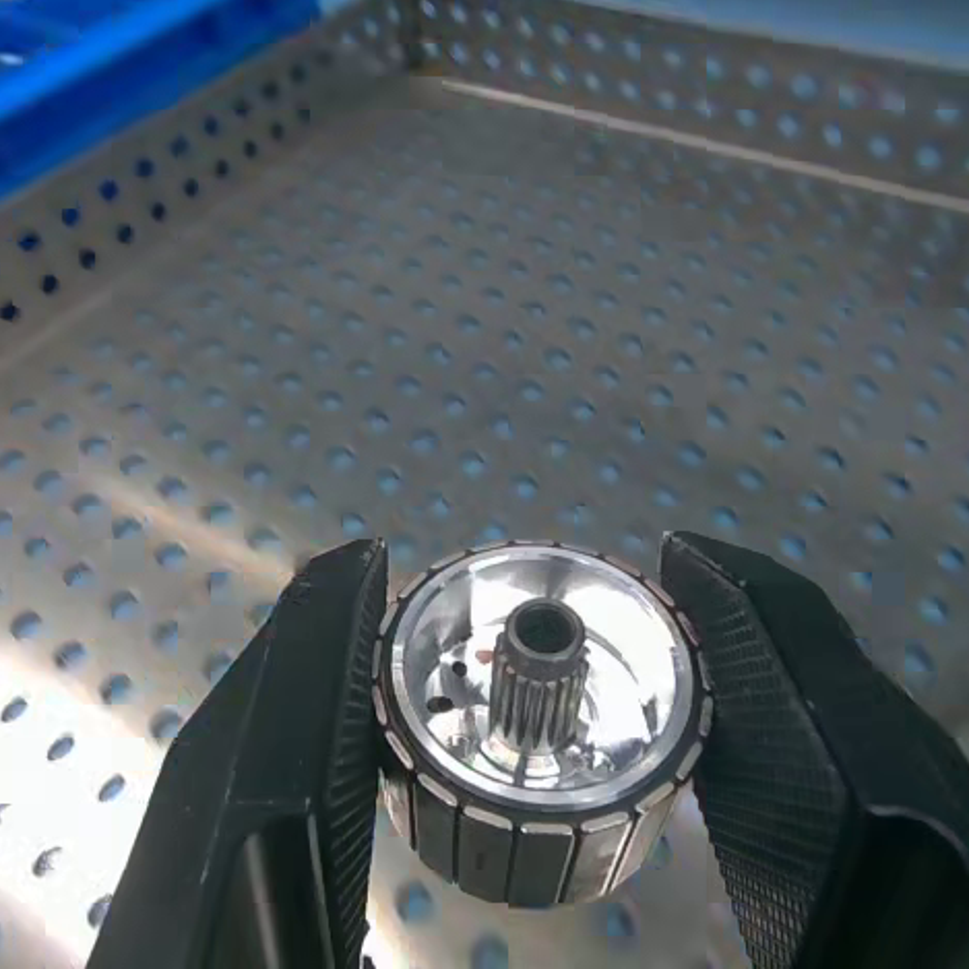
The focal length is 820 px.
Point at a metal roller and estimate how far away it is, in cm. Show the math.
Position in the image: (536, 746)
Edges: (543, 542), (543, 905)
Size in the image = 905 - 542 = 363 px
Actual size ≈ 3.7 cm
Distance = focal length · actual size / size in the image = 820 · 3.7 / 363 = 8.4 cm
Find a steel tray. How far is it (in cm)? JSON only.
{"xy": [153, 451], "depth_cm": 23.0}
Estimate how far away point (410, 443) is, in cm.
22.8
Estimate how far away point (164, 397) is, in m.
0.244
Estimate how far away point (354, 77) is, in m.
0.339
